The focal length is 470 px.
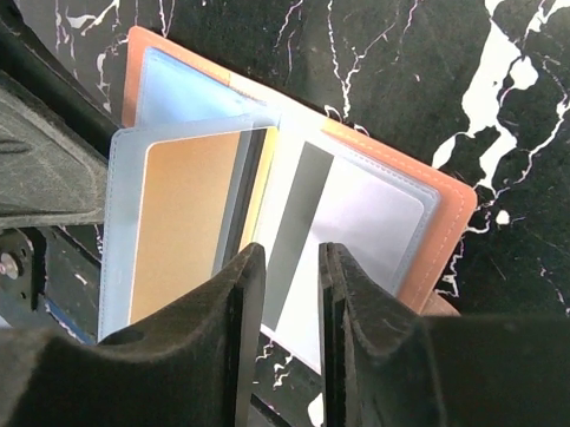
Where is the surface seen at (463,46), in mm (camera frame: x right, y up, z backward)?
(52, 49, -131)

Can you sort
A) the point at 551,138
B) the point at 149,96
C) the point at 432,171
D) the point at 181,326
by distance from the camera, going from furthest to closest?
1. the point at 149,96
2. the point at 432,171
3. the point at 551,138
4. the point at 181,326

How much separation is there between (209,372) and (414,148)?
0.105 meters

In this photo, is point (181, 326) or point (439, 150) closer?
point (181, 326)

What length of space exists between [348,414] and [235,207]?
0.333 ft

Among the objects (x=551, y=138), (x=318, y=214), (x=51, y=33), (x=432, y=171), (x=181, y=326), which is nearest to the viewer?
(x=181, y=326)

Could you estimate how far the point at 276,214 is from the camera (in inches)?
7.29

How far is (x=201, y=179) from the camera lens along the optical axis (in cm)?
15.1

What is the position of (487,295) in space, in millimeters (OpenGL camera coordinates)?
(67, -27, -150)

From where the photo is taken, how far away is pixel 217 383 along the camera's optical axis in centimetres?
7.8

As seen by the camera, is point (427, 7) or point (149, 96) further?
point (149, 96)

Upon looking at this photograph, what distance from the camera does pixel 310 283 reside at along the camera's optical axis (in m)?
0.186

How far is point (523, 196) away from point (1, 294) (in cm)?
38.3

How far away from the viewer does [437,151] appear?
14.6cm

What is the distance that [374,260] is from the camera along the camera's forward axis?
163mm

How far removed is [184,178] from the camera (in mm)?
146

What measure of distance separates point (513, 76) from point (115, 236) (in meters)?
0.125

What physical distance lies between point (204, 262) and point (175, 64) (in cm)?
8.1

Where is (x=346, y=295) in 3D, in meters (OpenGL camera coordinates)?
(0.013, -0.017, -0.099)

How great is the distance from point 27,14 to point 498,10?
0.236 m

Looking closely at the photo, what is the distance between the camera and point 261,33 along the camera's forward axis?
17.0cm

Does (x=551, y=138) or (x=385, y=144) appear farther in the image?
(x=385, y=144)

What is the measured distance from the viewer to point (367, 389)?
0.205 feet
